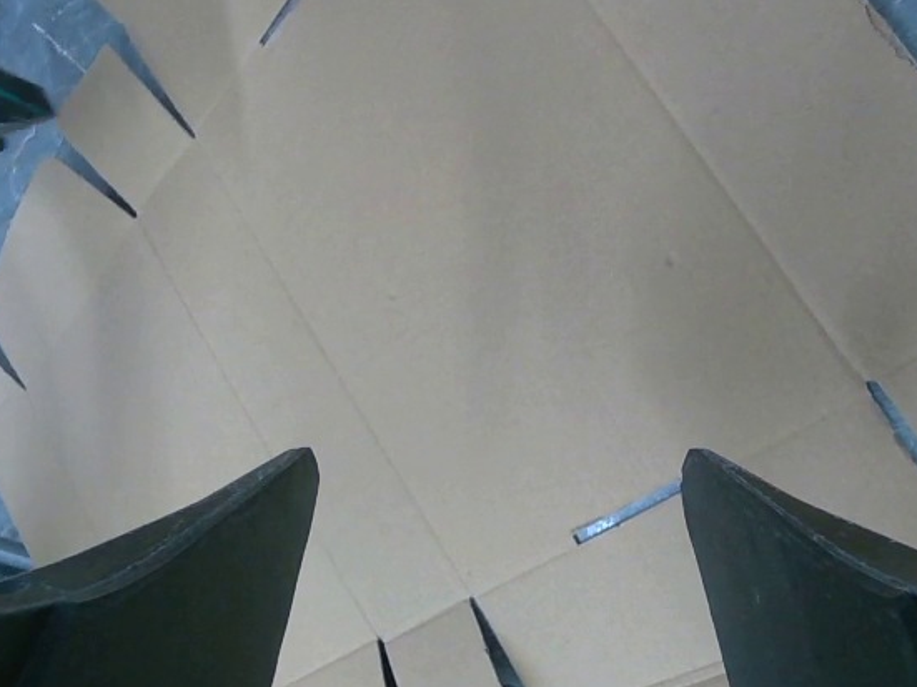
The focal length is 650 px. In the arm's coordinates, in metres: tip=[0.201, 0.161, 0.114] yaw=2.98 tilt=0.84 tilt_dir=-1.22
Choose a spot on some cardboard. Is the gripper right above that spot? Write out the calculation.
Cardboard: at (503, 240)
Going straight down, the gripper lands at: (634, 387)
Offset right in the image ≈ -0.053 m
Offset up in the image ≈ 0.054 m
Image right, in the arm's axes = (cos(yaw), sin(yaw)) = (cos(2.98), sin(2.98)) = (-0.987, 0.161)
Image up, in the arm's axes = (-sin(yaw), cos(yaw)) = (-0.161, -0.987)
Move = offset right * image right + offset up * image up = -0.053 * (-0.987, 0.161) + 0.054 * (-0.161, -0.987) = (0.044, -0.062) m
Goal = tip + move = (0.201, 0.161) + (0.044, -0.062) = (0.245, 0.099) m
Distance to move = sqrt(0.044^2 + (-0.062)^2) = 0.076 m
Lined up (within 0.02 m)? 0.076 >= 0.02, so no
